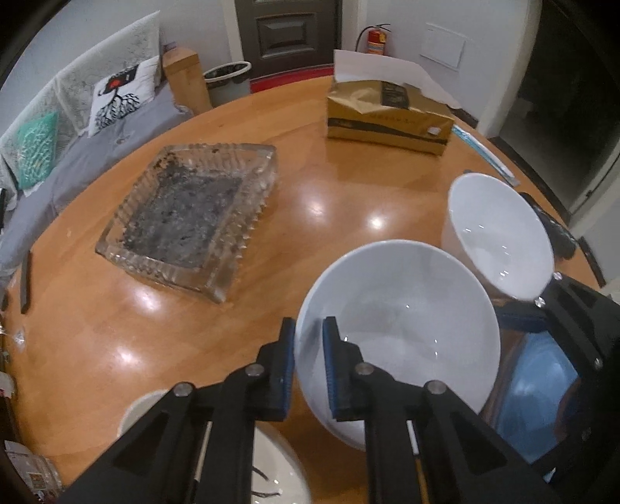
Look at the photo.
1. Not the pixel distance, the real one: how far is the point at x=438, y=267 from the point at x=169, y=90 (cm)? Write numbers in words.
One hundred eighteen centimetres.
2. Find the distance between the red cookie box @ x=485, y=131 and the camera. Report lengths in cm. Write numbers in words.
No red cookie box visible.
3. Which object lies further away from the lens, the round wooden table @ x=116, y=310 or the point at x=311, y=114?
The point at x=311, y=114.
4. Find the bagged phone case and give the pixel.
No bagged phone case in view.
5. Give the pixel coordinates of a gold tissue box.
x=388, y=116
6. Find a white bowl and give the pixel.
x=407, y=330
